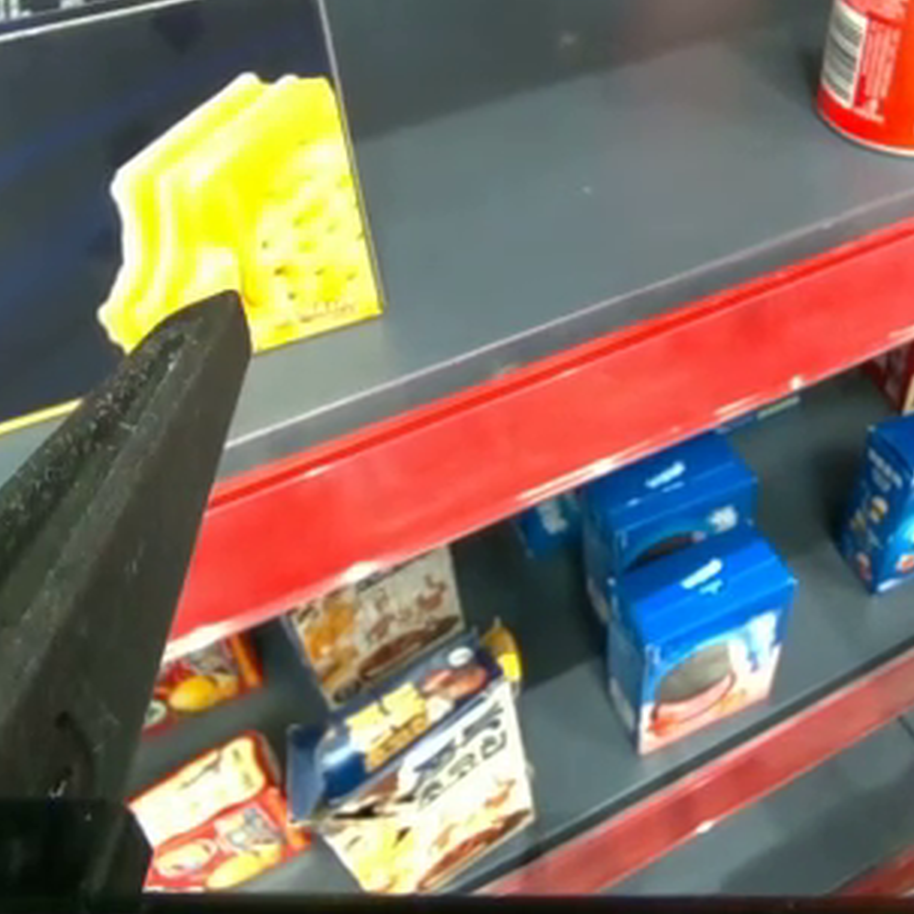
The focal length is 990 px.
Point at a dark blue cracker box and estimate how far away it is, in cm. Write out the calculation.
Pixel: (695, 628)
Edges: (611, 674), (795, 589)
Span in the image = √((795 - 611)² + (674 - 589)²) = 203 px
True span ≈ 11.7 cm
Distance = focal length × true span / span in the image = 990 × 11.7 / 203 = 57.1 cm
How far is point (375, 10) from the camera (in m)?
0.43
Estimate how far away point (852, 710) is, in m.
0.63
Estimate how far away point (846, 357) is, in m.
0.33
